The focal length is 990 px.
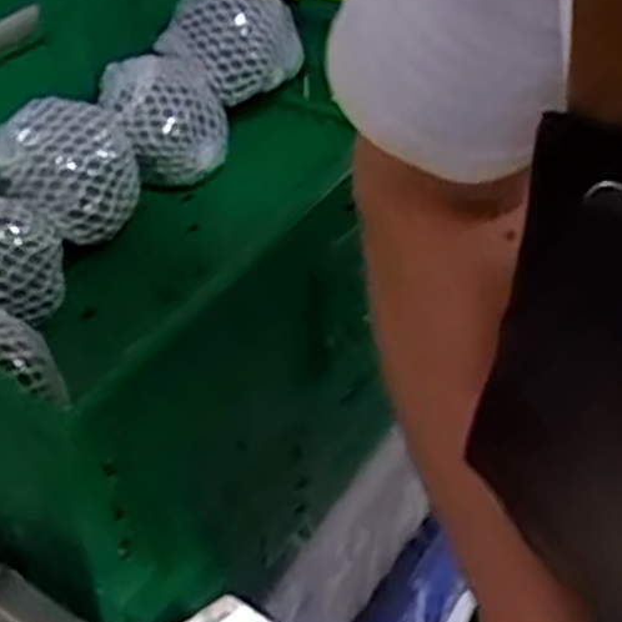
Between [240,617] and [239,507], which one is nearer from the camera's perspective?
[240,617]

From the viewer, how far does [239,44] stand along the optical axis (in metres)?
0.909

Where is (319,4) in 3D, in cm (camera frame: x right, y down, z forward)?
(0.8, -30.2, 96.1)

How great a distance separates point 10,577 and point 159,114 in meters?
0.479

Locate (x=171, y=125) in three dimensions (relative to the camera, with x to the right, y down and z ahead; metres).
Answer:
(-0.124, -0.165, 0.866)

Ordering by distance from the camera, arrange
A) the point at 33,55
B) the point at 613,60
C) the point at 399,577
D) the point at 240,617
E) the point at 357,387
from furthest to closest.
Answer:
the point at 399,577 → the point at 33,55 → the point at 357,387 → the point at 240,617 → the point at 613,60

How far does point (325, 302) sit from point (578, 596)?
33.3cm

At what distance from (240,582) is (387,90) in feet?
1.353

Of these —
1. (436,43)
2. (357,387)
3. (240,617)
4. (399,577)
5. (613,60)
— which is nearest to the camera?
(613,60)

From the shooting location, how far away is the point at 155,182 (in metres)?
0.891

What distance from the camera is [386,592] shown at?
1.105 metres

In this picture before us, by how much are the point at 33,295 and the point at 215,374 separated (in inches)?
11.17

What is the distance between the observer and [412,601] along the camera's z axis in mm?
1152

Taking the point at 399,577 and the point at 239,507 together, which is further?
the point at 399,577

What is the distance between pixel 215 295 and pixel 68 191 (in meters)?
0.336

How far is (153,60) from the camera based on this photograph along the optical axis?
0.907 metres

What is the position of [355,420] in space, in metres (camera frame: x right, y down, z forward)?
(0.033, 0.081, 0.737)

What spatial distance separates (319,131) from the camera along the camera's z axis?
1.025 meters

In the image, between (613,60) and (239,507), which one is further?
(239,507)

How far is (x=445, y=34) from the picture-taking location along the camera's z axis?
0.304 m

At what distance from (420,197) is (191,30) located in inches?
23.44

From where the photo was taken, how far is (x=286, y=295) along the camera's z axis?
56.1 centimetres

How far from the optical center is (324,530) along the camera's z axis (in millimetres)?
808
